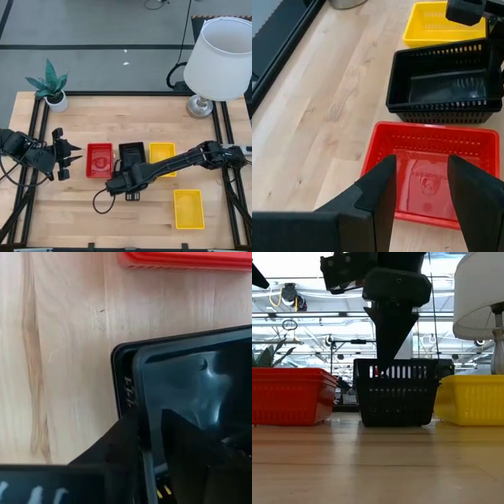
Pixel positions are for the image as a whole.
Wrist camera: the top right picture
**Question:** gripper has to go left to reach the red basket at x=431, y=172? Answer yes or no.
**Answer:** No

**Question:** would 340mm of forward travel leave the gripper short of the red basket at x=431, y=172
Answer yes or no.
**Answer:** No

